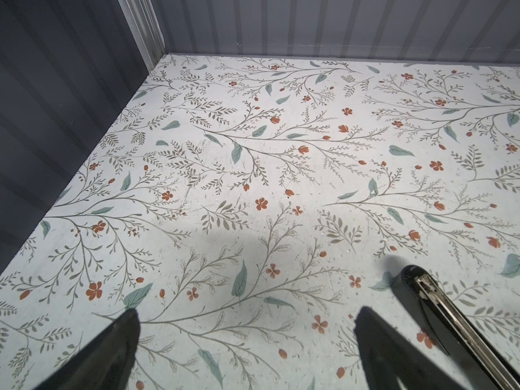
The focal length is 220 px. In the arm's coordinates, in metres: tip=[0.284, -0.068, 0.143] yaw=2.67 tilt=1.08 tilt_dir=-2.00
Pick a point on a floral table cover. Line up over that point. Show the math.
Floral table cover: at (271, 179)
Spot straight below the gripper: (256, 341)
Gap right in the picture ≈ 0.028 m
Gap up in the picture ≈ 0.175 m
Picture right, in the arm's axes = (cos(yaw), sin(yaw)) = (cos(2.67), sin(2.67)) = (-0.891, 0.454)
Picture up, in the arm's axes = (-sin(yaw), cos(yaw)) = (-0.454, -0.891)
Move = gap right · picture right + gap up · picture up = 0.028 · (-0.891, 0.454) + 0.175 · (-0.454, -0.891) = (-0.104, -0.143) m
Goal = tip + move = (0.284, -0.068) + (-0.104, -0.143) = (0.180, -0.211) m
Length of the move = √((-0.104)² + (-0.143)²) = 0.177 m
Already lined up (within 0.02 m)? 0.177 ≥ 0.02, so no
